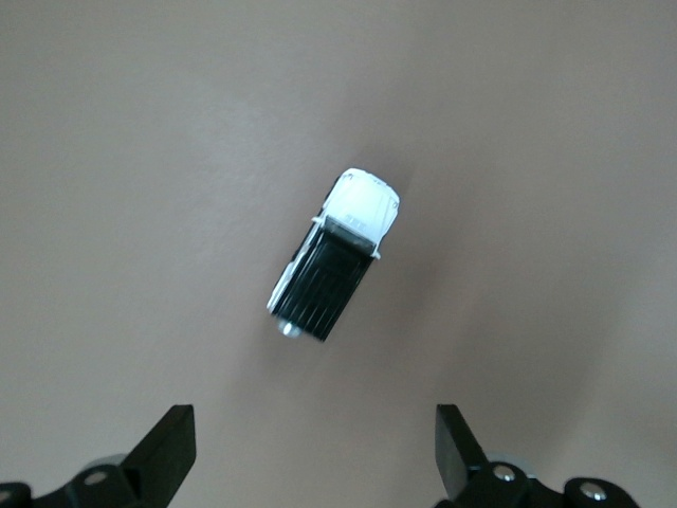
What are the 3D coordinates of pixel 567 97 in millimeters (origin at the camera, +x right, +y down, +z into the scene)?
(182, -130, 329)

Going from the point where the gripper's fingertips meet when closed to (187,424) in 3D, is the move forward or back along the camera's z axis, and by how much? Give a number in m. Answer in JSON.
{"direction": "back", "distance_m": 0.019}

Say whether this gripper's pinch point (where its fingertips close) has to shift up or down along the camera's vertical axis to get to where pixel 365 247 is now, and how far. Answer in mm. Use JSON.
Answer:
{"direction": "up", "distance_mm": 70}

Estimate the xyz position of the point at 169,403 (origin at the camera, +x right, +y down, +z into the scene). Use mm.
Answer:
(-139, 118, 330)

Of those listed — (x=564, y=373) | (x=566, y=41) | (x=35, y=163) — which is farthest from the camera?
(x=564, y=373)

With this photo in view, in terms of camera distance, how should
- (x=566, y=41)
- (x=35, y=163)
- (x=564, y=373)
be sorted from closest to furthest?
(x=35, y=163), (x=566, y=41), (x=564, y=373)

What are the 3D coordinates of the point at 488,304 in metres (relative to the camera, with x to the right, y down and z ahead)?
(0.124, 0.039, 0.346)

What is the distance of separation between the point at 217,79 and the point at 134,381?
0.795 feet

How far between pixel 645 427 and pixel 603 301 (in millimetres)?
132

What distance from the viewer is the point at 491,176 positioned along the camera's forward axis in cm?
33.1

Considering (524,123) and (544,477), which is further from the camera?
(544,477)

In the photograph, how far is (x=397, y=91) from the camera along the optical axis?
12.39 inches

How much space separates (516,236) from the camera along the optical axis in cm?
34.0

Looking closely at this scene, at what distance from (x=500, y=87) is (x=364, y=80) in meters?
0.109

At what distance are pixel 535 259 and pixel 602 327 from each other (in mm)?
91

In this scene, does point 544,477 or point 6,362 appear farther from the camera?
point 544,477

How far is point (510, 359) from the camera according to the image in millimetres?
355

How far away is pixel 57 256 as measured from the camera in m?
0.306

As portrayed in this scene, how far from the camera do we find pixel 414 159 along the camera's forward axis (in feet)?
1.061

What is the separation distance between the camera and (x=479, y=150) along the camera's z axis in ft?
1.074

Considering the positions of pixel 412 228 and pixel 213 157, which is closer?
pixel 213 157

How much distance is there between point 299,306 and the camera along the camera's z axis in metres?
0.288

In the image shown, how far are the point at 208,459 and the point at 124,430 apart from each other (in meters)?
0.072

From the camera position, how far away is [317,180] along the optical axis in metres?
0.319

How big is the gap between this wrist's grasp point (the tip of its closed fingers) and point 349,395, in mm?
189

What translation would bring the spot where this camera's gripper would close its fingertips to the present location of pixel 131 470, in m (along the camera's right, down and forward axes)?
(-0.048, -0.003, -0.051)

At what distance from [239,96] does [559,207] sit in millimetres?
272
